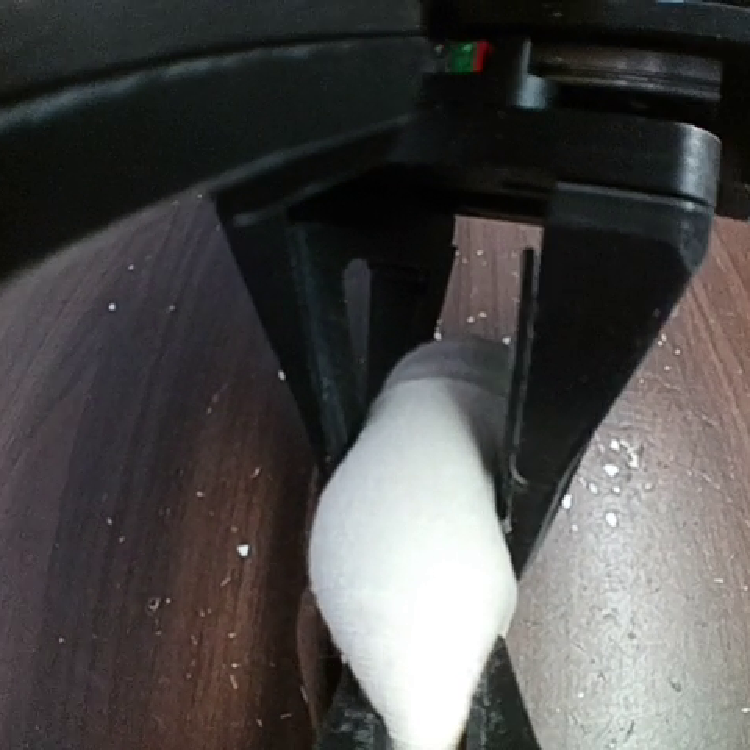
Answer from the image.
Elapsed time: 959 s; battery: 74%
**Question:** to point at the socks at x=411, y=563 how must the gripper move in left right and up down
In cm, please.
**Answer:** left 0.2 / up 3.1

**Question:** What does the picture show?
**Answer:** A black gripper is around a white, soft-looking fabric item with a grey end, above a dark wood-grain surface scattered with small white bits.

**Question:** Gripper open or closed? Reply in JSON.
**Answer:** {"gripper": "partly closed"}

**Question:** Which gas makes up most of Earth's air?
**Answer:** Nitrogen makes up most of Earth's air.

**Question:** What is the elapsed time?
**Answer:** The elapsed time is 959 s.

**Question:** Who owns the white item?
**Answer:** I can't tell who owns it from the photo.

